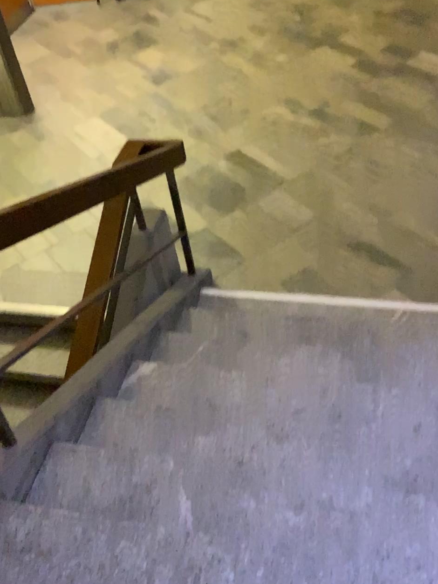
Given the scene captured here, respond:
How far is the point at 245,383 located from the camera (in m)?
3.00

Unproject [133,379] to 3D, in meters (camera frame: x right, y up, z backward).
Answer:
(-0.35, -0.36, -3.09)

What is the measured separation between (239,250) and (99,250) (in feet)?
4.48

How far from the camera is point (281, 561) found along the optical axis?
79.6 inches

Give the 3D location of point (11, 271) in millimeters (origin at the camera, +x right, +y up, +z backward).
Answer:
(-1359, 135, -4830)

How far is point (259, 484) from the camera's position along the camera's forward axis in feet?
7.74

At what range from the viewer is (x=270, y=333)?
11.3 ft

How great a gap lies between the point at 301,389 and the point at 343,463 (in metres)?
0.51

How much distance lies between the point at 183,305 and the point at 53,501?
165 centimetres

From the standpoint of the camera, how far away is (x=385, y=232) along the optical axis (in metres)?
4.43

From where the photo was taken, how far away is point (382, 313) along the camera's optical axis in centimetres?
363

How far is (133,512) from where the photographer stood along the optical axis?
7.47ft

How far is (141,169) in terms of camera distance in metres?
3.15

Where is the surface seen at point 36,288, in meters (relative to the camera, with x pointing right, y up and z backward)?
(-1.15, 0.02, -4.63)

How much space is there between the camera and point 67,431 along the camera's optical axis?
8.91ft
